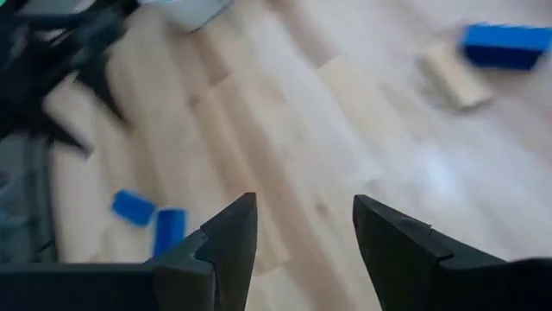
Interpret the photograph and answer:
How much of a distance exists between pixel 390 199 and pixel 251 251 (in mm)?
216

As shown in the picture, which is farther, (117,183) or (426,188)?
(117,183)

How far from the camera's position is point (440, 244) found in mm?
65

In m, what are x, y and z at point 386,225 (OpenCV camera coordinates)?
(0.030, 0.019, 0.078)

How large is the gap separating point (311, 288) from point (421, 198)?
0.458 ft

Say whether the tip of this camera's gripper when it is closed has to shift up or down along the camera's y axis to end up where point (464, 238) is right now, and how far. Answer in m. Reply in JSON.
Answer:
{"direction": "down", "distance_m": 0.052}

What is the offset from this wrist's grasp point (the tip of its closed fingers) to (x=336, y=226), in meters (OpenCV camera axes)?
(0.048, 0.052, 0.178)

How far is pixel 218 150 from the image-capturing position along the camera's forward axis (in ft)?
1.229

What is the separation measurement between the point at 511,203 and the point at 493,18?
0.598ft

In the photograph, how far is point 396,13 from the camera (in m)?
0.319

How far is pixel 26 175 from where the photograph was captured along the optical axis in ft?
6.638

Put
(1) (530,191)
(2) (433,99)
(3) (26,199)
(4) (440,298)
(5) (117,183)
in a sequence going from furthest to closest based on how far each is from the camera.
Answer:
(3) (26,199) > (5) (117,183) > (2) (433,99) > (1) (530,191) > (4) (440,298)

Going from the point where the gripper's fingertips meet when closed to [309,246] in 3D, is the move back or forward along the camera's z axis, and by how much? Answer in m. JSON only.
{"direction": "forward", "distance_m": 0.185}

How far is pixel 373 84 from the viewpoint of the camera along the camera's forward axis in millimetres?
309

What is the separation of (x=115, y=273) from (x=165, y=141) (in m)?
0.418

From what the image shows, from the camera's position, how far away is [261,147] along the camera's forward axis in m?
0.348

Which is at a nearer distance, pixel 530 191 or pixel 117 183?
pixel 530 191

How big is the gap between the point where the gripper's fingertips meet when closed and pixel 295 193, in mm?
207

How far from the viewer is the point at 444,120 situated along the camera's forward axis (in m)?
0.270

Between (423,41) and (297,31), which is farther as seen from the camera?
(297,31)

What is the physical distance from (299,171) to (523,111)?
0.215 metres

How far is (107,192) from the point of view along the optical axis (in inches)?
17.51

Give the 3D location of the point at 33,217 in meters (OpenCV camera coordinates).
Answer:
(-1.734, 0.419, 1.942)

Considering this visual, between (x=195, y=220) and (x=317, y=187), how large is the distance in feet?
0.551

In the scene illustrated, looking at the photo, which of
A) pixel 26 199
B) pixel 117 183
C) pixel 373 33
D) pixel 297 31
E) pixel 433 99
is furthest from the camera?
pixel 26 199

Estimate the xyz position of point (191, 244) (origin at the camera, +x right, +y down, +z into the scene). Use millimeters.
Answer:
(-21, 20, 65)

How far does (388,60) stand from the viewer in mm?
308
